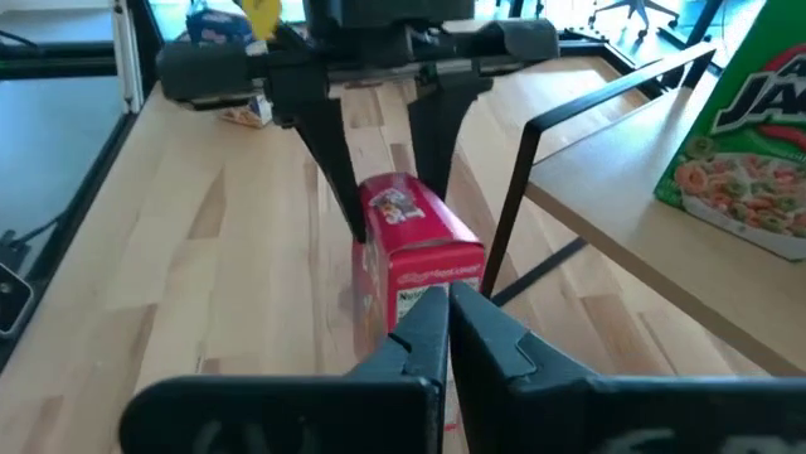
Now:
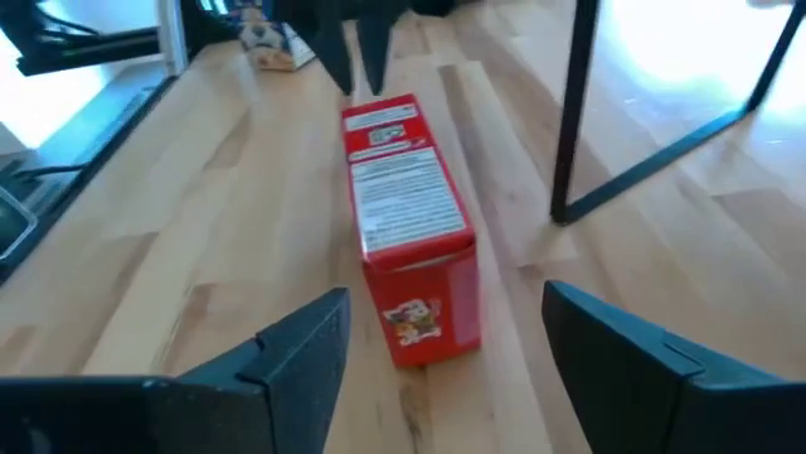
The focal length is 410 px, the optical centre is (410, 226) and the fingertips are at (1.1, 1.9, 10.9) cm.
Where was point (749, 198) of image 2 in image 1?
[601, 302]
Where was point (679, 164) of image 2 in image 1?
[563, 268]
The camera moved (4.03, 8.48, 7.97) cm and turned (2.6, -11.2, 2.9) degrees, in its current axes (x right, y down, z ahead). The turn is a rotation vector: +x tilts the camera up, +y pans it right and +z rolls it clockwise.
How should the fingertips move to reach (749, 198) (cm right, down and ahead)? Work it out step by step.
Match in image 1: (601, 302)
Lens distortion: small
Without the rotation = (601, 302) rotated by (-2.6, 11.2, -2.9) degrees = (717, 319)
Disparity in y = 319 − 198 = 121 px
Pixels from centre = 319 − 226 = 93 px
Depth = (focal length × move down − pixels from centre × move ahead) / disparity = (410 × 8.48 − 93 × 7.97) / 121 = (3476.8 − 741.21) / 121 = 2735.59 / 121 = 22.6 cm
Right of the camera ≈ 19.0 cm
Down from the camera ≈ -1.6 cm
Offset = (right, down, depth) − fingertips = (19.0, -1.6, 22.6) − (1.1, 1.9, 10.9) = (17.9, -3.5, 11.7) cm
Would closing now pinch that exact spot? no
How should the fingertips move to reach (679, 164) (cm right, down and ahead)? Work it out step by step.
Match in image 1: (563, 268)
Lens distortion: small
Without the rotation = (563, 268) rotated by (-2.6, 11.2, -2.9) degrees = (667, 281)
Disparity in y = 281 − 164 = 117 px
Pixels from centre = 281 − 226 = 55 px
Depth = (focal length × move down − pixels from centre × move ahead) / disparity = (410 × 8.48 − 55 × 7.97) / 117 = (3476.8 − 438.35) / 117 = 3038.45 / 117 = 26.0 cm
Right of the camera ≈ 17.3 cm
Down from the camera ≈ -4.0 cm
Offset = (right, down, depth) − fingertips = (17.3, -4.0, 26.0) − (1.1, 1.9, 10.9) = (16.2, -5.9, 15.1) cm
Would closing now pinch that exact spot? no
